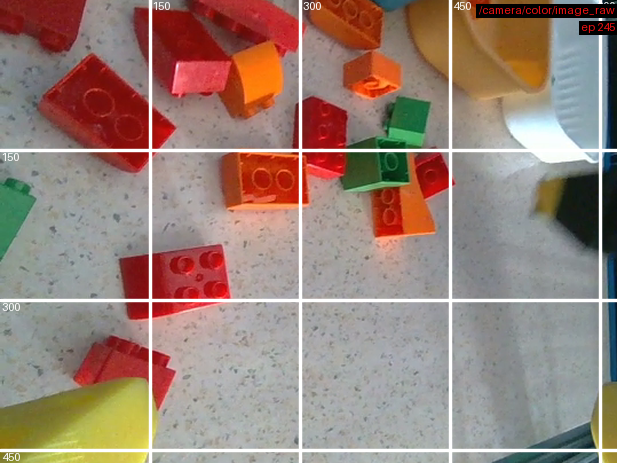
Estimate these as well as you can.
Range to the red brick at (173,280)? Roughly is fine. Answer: 224 mm
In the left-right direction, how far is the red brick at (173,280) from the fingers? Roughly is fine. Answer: left: 101 mm
